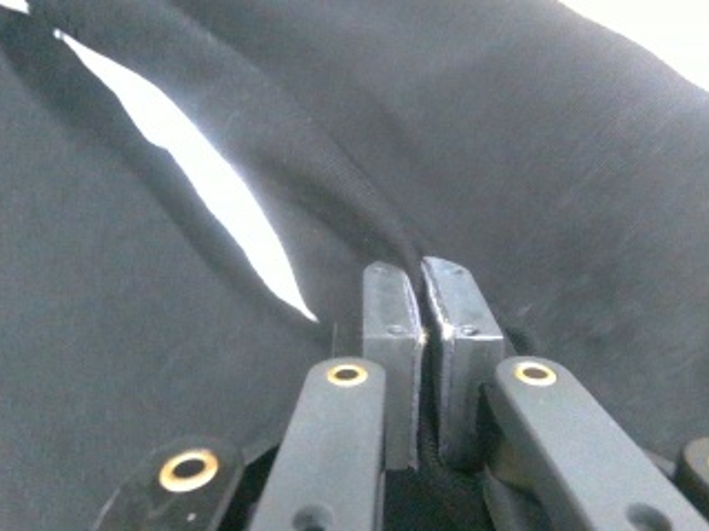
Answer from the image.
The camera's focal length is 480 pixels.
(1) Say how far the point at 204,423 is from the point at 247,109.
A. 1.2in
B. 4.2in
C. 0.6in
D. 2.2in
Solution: B.
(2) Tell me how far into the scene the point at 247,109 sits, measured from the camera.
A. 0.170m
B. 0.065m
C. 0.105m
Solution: A.
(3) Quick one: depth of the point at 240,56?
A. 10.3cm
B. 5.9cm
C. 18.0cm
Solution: C.
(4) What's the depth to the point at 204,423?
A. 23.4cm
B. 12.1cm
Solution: B.
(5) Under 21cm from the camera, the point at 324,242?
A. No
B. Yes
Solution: B.
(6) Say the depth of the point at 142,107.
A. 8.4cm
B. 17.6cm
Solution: B.
